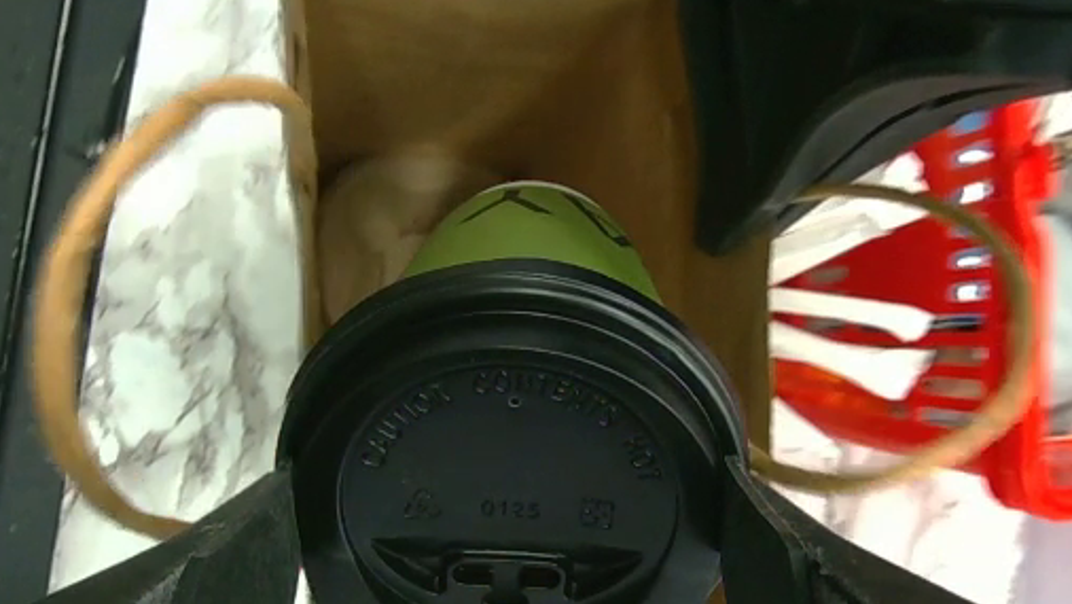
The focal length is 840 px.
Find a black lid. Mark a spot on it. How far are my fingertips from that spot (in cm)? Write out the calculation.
Where the fingertips would meet: at (511, 494), depth ≈ 14.9 cm
Black lid: at (509, 433), depth ≈ 13.8 cm
Forward = object depth - fingertip depth = 13.8 - 14.9 = -1.1 cm
Right of the fingertips ≈ 0.0 cm
Down from the fingertips ≈ -1.1 cm
Total distance = sqrt(forward^2 + right^2 + down^2) = sqrt((-1.1)^2 + 0.0^2 + (-1.1)^2) = 1.6 cm
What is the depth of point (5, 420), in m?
0.412
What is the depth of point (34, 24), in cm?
41.4
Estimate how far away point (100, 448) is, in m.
0.425
